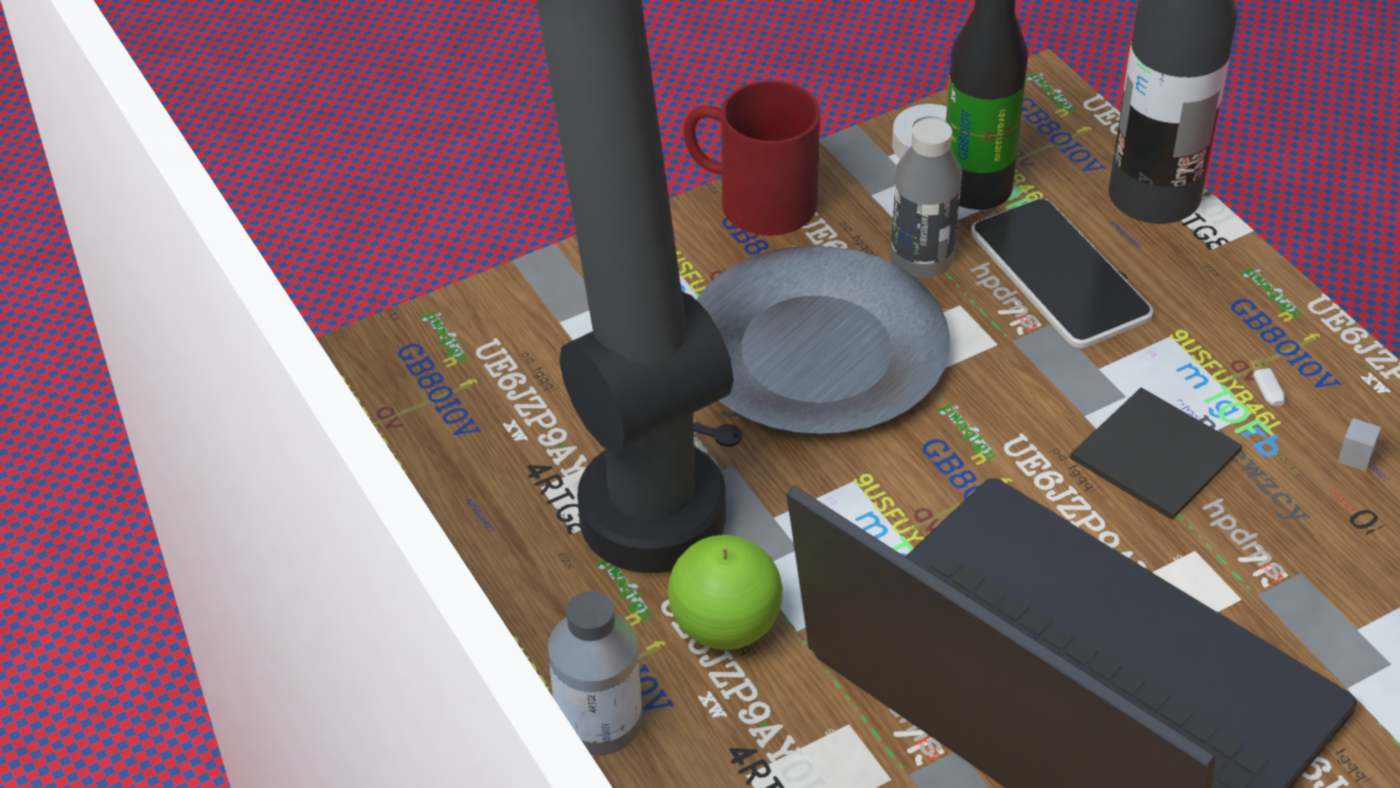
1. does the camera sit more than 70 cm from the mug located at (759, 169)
Yes.
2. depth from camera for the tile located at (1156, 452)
Roughly 165 cm.
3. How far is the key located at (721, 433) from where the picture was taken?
Roughly 167 cm.
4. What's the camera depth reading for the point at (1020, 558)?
Roughly 157 cm.
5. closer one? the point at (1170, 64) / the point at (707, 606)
The point at (707, 606).
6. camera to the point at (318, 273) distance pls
Roughly 308 cm.
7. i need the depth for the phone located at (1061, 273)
Roughly 178 cm.
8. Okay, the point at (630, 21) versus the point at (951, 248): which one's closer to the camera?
The point at (630, 21).
